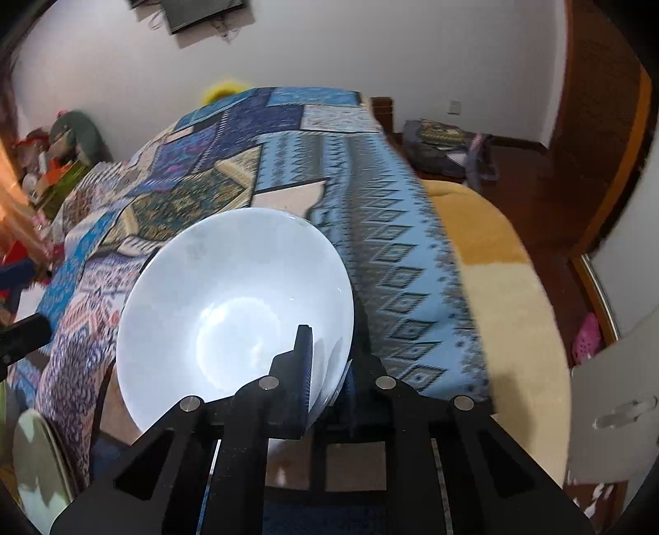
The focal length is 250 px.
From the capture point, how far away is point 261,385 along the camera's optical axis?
7.6cm

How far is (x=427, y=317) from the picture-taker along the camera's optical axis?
110mm

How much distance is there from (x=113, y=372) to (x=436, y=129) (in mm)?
1383

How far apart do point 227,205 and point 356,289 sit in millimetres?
233

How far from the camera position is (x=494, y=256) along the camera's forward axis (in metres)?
0.12

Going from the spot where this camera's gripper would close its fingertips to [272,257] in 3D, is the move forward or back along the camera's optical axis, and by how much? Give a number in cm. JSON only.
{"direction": "forward", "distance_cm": 2.4}

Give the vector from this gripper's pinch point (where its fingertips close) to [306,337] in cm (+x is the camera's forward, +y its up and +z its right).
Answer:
(-2.3, 0.9, -0.8)

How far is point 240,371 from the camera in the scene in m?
0.14

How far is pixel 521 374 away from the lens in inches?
3.30

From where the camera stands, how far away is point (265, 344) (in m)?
0.15

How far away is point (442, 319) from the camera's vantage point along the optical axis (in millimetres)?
106

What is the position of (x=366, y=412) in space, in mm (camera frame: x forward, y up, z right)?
(69, -43, 14)

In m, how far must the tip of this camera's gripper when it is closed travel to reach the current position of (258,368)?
0.04

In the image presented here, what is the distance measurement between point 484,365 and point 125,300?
0.27 meters

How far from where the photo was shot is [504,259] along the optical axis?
114mm

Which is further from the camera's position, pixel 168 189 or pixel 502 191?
pixel 502 191

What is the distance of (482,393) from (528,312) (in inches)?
1.94

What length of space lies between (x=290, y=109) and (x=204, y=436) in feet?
1.72

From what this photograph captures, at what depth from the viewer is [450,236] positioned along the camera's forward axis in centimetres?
12.5

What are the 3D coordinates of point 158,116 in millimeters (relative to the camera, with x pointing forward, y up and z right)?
(1037, 913, -951)

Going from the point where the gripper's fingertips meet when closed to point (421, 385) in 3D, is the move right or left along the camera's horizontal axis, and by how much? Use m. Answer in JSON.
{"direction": "right", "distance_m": 0.042}

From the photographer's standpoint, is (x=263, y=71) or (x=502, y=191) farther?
(x=502, y=191)

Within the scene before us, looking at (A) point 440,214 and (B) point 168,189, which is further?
(B) point 168,189

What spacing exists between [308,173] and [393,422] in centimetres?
29.0

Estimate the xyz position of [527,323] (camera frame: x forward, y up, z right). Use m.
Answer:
(0.095, -0.025, 0.102)

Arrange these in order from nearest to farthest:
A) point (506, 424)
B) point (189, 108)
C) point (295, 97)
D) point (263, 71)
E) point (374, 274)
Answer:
point (506, 424) → point (374, 274) → point (295, 97) → point (263, 71) → point (189, 108)

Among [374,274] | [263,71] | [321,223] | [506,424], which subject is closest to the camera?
[506,424]
